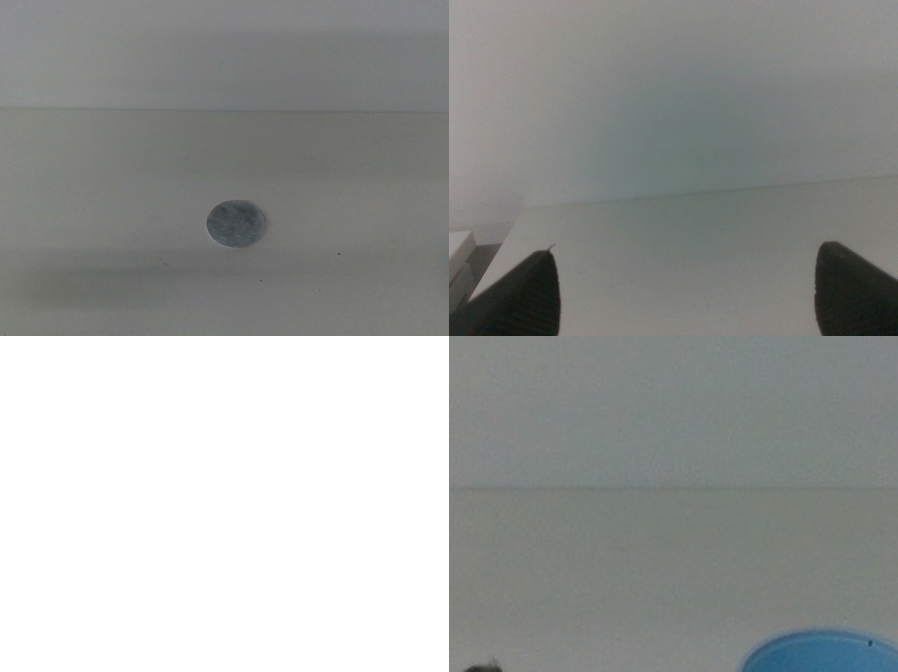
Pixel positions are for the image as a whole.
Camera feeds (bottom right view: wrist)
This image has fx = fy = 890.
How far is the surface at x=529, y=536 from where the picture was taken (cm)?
60.0

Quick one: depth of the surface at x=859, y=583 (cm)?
53.1

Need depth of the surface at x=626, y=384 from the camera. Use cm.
62.1

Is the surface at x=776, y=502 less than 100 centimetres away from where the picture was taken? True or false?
true

